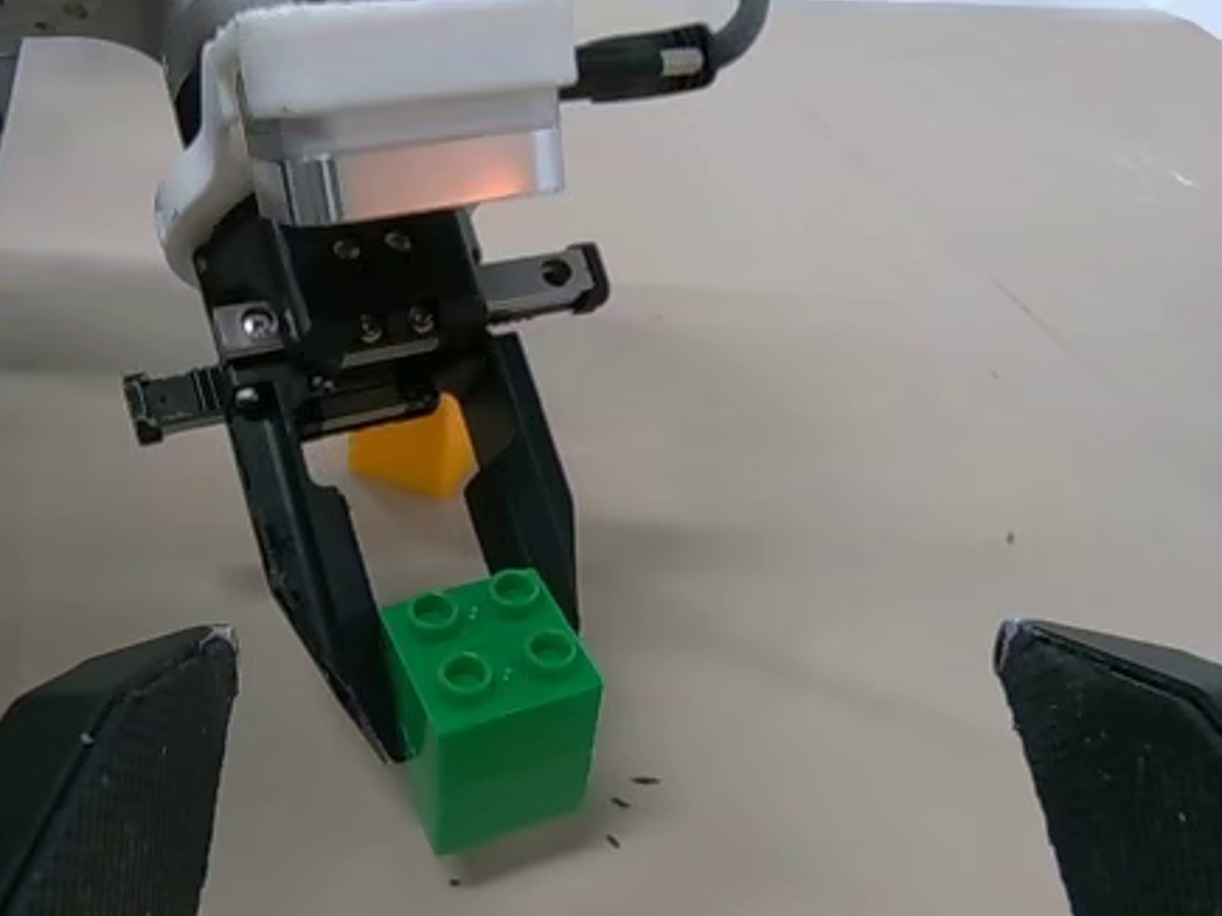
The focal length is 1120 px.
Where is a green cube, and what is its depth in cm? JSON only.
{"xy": [501, 687], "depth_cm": 18.6}
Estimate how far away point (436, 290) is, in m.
0.211
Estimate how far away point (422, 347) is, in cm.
21.2
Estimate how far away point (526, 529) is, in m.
0.219
